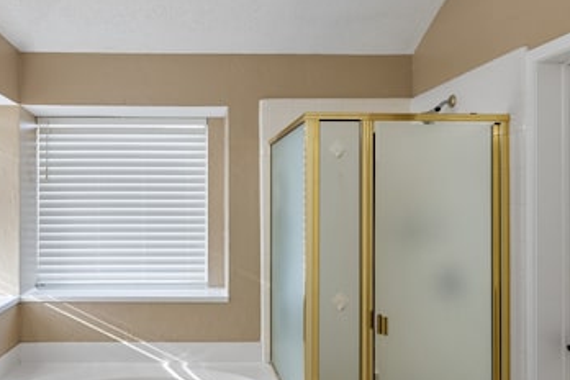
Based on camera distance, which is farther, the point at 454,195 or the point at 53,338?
the point at 53,338

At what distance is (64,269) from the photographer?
2.79m

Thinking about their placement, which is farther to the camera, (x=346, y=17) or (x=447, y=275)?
(x=346, y=17)

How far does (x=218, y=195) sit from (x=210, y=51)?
84 centimetres

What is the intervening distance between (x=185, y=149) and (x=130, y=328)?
44.4 inches

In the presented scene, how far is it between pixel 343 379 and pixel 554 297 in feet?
2.74

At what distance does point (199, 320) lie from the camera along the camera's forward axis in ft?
8.82

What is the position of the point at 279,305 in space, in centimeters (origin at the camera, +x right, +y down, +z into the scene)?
(-4, 60, 251)

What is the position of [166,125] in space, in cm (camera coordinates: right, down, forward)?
(-74, -40, 296)

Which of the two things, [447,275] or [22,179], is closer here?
[447,275]

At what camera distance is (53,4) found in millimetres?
2199

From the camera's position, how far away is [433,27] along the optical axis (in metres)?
2.72

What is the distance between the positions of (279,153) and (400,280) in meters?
0.89

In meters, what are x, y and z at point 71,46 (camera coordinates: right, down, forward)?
(-1.17, -0.78, 2.55)

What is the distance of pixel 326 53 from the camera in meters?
2.85

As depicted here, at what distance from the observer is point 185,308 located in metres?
2.68

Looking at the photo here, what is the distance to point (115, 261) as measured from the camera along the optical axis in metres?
2.86

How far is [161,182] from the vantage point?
2.93m

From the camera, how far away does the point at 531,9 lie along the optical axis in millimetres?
2073

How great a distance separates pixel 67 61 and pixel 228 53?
90cm

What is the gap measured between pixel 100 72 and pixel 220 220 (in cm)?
110
